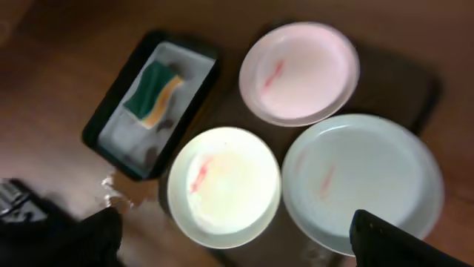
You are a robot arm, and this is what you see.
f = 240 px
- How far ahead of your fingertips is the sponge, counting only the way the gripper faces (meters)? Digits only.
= 0.366
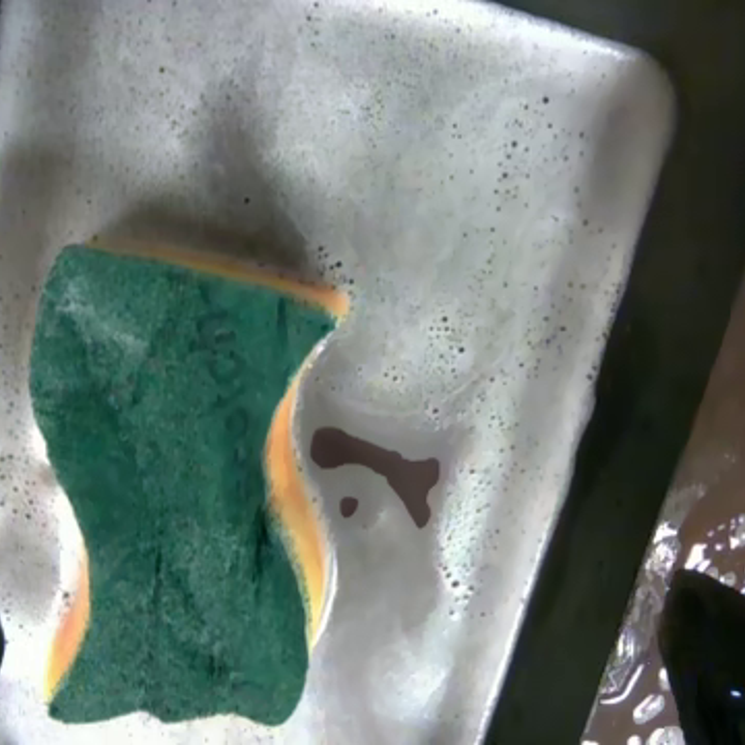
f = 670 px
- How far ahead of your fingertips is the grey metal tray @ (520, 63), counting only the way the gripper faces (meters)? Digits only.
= 0.127
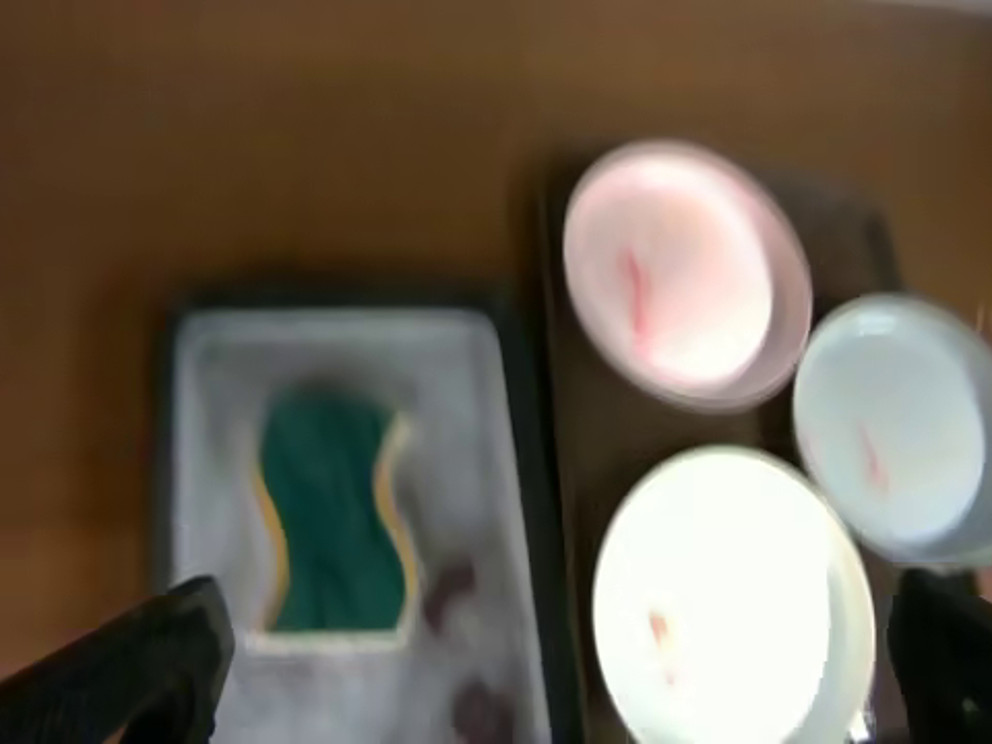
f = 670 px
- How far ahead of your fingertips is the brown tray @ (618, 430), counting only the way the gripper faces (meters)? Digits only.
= 0.297
